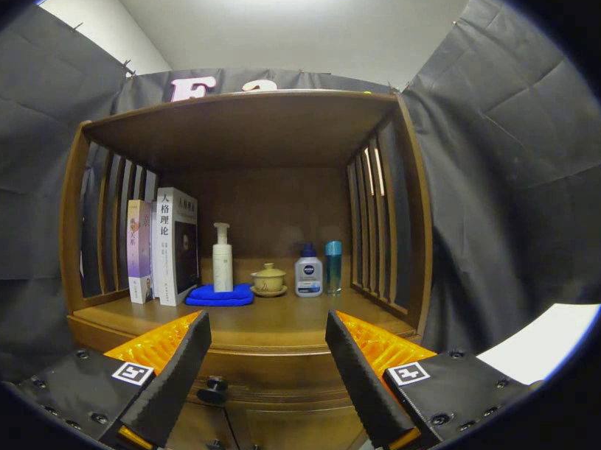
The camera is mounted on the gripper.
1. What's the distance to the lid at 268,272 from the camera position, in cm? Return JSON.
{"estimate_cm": 52}
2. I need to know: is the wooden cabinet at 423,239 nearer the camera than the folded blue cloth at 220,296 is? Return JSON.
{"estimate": true}
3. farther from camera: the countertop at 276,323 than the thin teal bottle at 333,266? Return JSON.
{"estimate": false}
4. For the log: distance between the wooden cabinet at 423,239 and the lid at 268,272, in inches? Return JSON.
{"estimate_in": 14}
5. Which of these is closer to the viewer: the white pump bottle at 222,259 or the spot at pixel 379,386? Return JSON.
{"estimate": "spot at pixel 379,386"}
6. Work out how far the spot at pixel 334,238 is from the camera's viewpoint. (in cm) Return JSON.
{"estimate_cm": 62}
